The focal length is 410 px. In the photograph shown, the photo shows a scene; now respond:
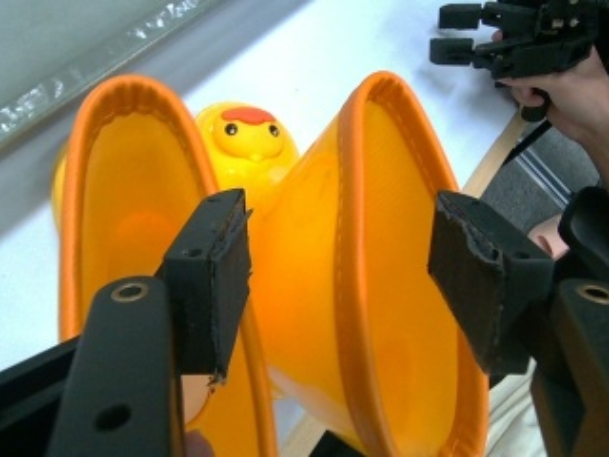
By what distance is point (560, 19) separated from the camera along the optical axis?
0.346m

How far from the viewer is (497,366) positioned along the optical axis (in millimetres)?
83

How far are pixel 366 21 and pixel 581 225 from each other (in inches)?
12.34

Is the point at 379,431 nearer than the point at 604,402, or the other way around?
the point at 604,402

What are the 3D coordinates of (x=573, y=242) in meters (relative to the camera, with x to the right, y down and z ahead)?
(0.290, 0.015, 0.435)

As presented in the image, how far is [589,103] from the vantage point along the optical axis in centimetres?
37.8

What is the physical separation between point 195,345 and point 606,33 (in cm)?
43.2

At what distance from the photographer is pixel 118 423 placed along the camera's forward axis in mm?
52

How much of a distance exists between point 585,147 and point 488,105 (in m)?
0.108

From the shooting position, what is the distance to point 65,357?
0.068 metres

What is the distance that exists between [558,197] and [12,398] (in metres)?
1.604

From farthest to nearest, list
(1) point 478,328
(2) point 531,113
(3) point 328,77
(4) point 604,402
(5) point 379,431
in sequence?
1. (2) point 531,113
2. (3) point 328,77
3. (5) point 379,431
4. (1) point 478,328
5. (4) point 604,402

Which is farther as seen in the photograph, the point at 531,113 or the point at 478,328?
the point at 531,113

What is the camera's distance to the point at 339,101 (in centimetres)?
37.2

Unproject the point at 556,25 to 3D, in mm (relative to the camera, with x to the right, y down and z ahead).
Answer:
(219, -176, 350)

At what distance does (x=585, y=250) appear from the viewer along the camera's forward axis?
433mm

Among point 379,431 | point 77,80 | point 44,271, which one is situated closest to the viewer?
point 379,431

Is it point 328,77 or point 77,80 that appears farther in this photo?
point 328,77

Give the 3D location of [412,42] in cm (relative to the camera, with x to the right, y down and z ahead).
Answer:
(11.1, -19.1, 42.1)

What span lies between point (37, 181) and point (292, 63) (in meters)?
0.220

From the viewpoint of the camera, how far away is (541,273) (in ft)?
0.246

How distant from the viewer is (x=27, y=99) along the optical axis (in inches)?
11.16

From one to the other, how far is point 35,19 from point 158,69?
8.7cm
